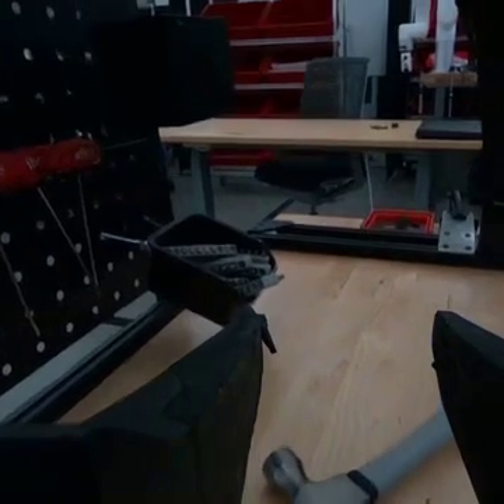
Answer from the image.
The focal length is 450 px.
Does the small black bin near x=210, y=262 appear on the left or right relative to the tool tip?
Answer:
Left, as far as I can tell.
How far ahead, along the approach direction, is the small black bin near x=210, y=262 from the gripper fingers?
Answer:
12.6 inches more.
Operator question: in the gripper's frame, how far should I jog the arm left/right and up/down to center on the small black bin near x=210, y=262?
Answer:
Move 4.2 inches left and 4.0 inches down.
